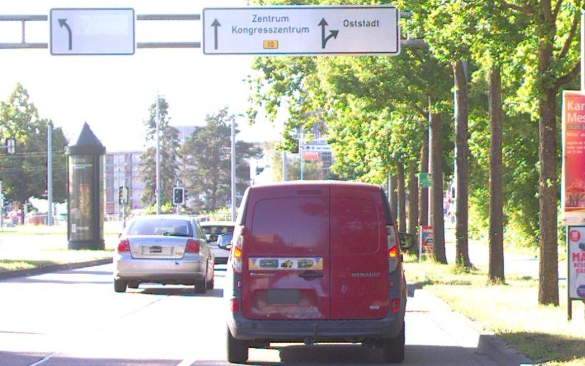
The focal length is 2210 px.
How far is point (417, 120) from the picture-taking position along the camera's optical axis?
72246mm

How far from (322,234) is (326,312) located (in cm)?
71

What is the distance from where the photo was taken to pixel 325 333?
20400mm

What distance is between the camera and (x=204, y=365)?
20780 mm

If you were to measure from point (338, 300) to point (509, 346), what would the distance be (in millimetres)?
3021

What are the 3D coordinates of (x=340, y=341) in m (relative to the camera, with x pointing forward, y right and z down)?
(20.52, 0.45, 1.46)

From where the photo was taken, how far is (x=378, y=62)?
58.3 meters

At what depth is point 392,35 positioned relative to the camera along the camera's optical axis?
183 ft

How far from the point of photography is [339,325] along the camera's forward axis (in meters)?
20.4

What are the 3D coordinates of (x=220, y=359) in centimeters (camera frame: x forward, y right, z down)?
(2182, -71, 174)

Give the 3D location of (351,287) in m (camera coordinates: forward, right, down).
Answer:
(20.45, 0.55, 0.96)

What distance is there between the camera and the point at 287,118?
79.9 metres

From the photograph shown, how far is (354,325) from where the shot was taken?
67.0 feet

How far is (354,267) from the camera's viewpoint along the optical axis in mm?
20480

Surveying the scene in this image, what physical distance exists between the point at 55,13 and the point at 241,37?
187 inches
